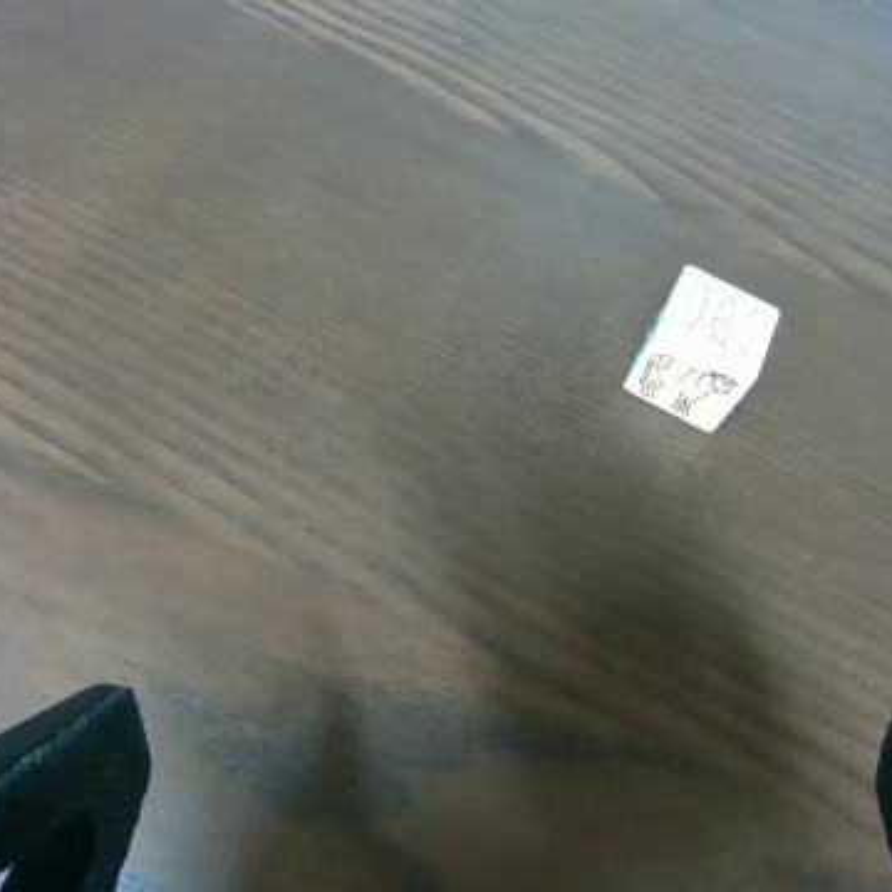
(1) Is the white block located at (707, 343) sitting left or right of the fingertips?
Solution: Right
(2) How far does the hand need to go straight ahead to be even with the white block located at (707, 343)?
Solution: About 0.138 m
